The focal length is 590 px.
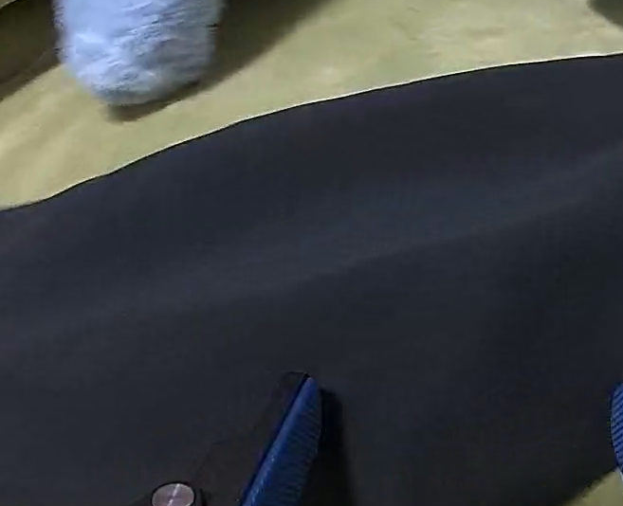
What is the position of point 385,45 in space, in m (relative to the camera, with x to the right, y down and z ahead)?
(0.029, -0.090, 0.242)

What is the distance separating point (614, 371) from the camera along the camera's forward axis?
0.360ft

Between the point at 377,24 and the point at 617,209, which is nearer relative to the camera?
the point at 617,209

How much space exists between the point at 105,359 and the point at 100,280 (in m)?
0.03

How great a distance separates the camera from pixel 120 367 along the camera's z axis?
0.15 meters

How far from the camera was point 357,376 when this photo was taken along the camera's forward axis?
0.13 m

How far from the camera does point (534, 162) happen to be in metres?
0.15

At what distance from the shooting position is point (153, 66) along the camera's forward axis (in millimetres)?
255

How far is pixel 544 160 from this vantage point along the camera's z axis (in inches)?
5.92

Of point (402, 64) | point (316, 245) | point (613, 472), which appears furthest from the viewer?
point (402, 64)

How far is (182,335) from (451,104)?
10.3 cm

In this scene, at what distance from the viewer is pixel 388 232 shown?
5.95 inches

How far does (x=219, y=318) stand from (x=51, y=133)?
23.4 centimetres

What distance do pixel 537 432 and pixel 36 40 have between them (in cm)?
48.0

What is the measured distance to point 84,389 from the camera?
0.512 feet

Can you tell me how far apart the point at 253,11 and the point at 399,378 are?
0.26m

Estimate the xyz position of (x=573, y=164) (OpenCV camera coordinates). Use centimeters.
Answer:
(7.0, -2.4, 14.5)

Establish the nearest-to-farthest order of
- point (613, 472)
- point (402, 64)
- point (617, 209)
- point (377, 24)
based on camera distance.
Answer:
point (613, 472) → point (617, 209) → point (402, 64) → point (377, 24)

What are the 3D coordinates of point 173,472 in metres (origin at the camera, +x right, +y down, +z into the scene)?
(-0.036, 0.052, 0.134)

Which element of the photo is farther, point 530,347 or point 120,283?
point 120,283

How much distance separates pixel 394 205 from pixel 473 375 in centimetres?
5.7

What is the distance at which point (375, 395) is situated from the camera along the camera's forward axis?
0.12 metres

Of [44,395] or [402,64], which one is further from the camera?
[402,64]
